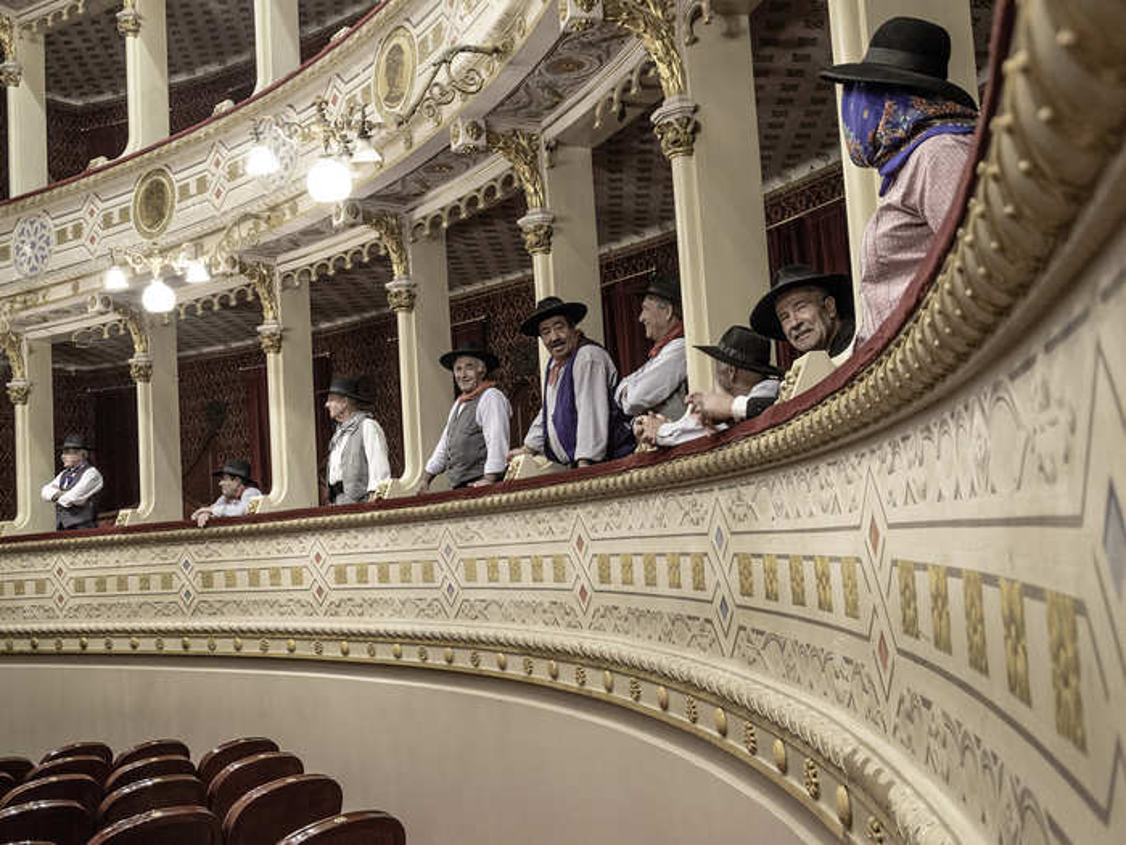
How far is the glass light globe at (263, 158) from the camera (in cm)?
685.5
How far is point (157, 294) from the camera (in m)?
8.26
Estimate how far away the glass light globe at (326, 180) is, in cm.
612.1
